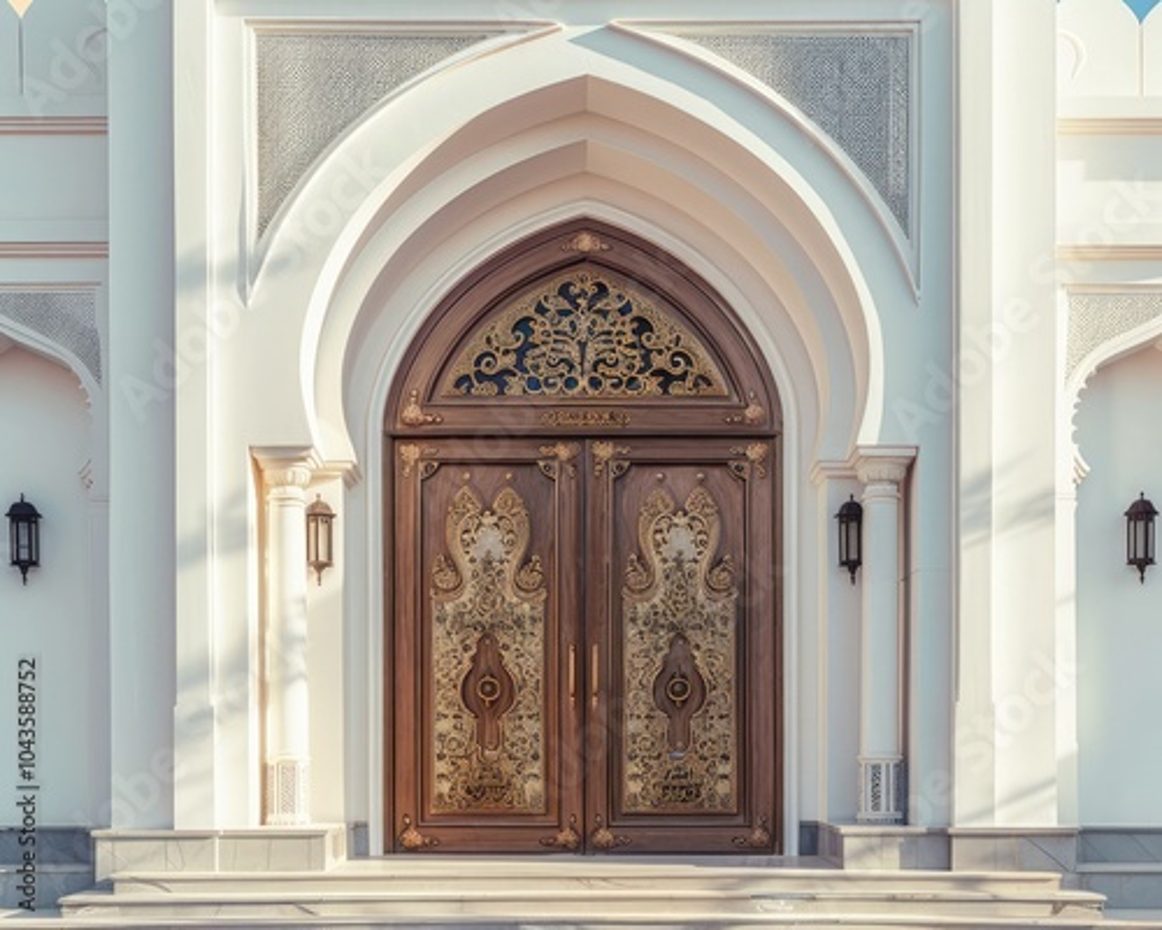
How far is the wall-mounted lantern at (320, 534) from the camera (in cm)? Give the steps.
Edges: (320, 494), (320, 585)
Real span ≈ 40.8 cm
Span in the image = 585 − 494 = 91 px
Focal length ≈ 2300 px
Distance from the camera = focal length × real span ÷ span in the image = 2300 × 40.8 ÷ 91 = 1031.2 cm
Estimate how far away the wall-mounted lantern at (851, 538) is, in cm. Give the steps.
Edges: (853, 495), (851, 583)
Real span ≈ 39.4 cm
Span in the image = √((853 − 851)² + (583 − 495)²) = 88 px
Distance from the camera = focal length × real span ÷ span in the image = 2300 × 39.4 ÷ 88 = 1029.8 cm
